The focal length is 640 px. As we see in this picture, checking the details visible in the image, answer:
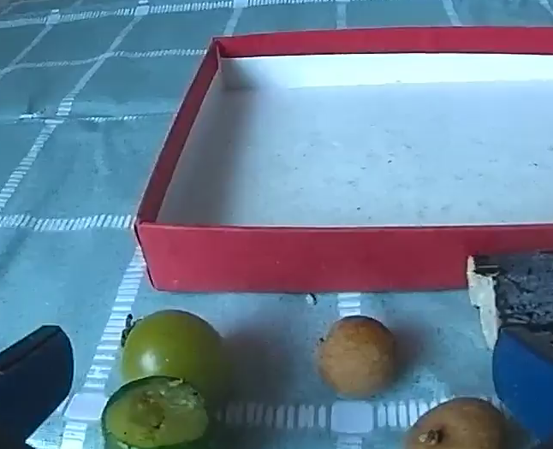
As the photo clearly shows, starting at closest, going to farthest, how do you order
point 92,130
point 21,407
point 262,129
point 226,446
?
point 21,407, point 226,446, point 262,129, point 92,130

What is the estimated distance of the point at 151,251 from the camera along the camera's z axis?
233mm

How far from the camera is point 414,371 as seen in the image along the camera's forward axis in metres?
0.209

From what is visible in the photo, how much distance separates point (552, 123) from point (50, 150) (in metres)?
0.284

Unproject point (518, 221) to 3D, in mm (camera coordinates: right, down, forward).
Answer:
(105, 0, 264)

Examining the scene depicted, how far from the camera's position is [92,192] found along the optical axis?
31.6 cm

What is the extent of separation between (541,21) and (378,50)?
7.36 inches

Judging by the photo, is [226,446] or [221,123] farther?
[221,123]

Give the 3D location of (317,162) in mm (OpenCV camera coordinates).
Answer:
(20, -30, 311)

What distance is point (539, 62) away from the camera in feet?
1.178

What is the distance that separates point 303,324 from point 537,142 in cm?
16.7

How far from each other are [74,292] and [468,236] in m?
0.158

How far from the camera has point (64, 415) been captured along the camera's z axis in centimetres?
20.4

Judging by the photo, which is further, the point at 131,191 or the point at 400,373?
the point at 131,191

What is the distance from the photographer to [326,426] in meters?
0.196

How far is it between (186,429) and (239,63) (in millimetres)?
261

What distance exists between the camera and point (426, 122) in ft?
1.092

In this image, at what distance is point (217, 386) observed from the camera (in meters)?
0.191

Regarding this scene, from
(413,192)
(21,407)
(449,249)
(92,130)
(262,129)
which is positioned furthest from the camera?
(92,130)

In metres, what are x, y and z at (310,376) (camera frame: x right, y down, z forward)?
(0.011, 0.052, 0.213)

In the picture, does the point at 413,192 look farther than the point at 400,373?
Yes

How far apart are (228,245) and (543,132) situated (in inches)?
7.54

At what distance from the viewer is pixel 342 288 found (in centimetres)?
23.8
